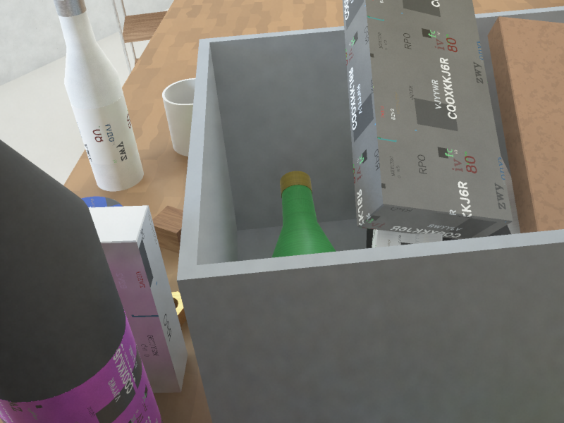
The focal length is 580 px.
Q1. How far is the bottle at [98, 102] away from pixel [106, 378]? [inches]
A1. Around 15.7 inches

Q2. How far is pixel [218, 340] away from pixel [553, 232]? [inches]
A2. Around 7.1 inches

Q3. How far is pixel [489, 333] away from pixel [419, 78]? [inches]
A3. Around 6.9 inches

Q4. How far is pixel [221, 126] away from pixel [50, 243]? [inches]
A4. Around 11.7 inches

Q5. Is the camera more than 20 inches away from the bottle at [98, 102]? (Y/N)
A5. Y

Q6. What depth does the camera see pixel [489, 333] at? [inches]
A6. Around 12.7 inches

